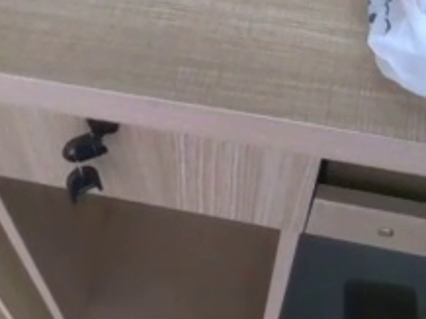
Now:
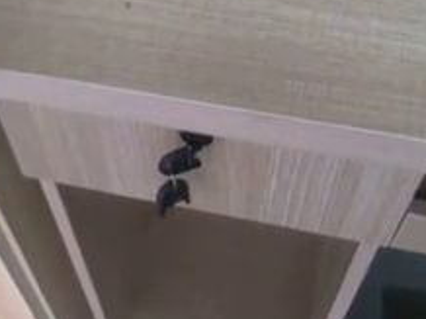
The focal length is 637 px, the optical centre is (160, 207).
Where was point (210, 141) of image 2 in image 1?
[115, 129]
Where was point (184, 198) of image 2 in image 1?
[96, 185]
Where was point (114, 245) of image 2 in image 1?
[65, 238]
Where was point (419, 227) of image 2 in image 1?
[331, 213]
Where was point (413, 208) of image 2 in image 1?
[319, 193]
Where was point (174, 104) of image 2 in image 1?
[70, 91]
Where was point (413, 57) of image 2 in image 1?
[304, 44]
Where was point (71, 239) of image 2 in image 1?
[12, 231]
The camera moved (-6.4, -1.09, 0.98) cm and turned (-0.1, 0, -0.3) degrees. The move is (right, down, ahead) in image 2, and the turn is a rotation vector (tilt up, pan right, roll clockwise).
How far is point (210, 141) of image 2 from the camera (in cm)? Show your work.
Same point in image 1: (115, 129)
Lens distortion: small
Without the rotation = (115, 129) rotated by (0.1, 0, 0.3) degrees = (115, 128)
Shift in x = 115 - 210 = -95 px
Pixels from centre = 115 - 160 = -45 px
Depth = (focal length * move right - pixels from centre * move ahead) / shift = (637 * (-6.4) - (-45) * 0.98) / (-95) = (-4076.8 - (-44.1)) / (-95) = -4032.7 / (-95) = 42.4 cm
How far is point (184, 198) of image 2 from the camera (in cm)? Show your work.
Same point in image 1: (96, 185)
Lens distortion: small
Without the rotation = (96, 185) rotated by (0.1, 0, 0.3) degrees = (96, 184)
Shift in x = 96 - 184 = -88 px
Pixels from centre = 96 - 160 = -64 px
Depth = (focal length * move right - pixels from centre * move ahead) / shift = (637 * (-6.4) - (-64) * 0.98) / (-88) = (-4076.8 - (-62.72)) / (-88) = -4014.08 / (-88) = 45.6 cm
